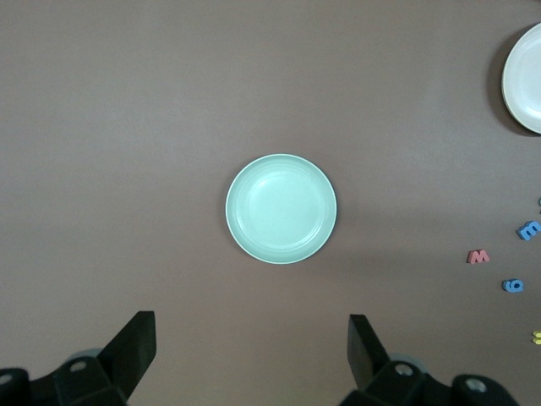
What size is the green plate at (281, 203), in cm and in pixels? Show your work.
Real span ≈ 19.9 cm
Edge pixels: (226, 208), (336, 208)
Span in pixels = 336 − 226 = 110 px
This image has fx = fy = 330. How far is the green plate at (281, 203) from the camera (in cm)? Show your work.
Depth = focal length × real span ÷ span in pixels = 330 × 19.9 ÷ 110 = 59.7 cm
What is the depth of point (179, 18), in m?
0.576
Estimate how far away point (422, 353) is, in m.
0.650
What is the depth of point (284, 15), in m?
0.578
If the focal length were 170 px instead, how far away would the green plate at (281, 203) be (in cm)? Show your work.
Depth = focal length × real span ÷ span in pixels = 170 × 19.9 ÷ 110 = 30.8 cm
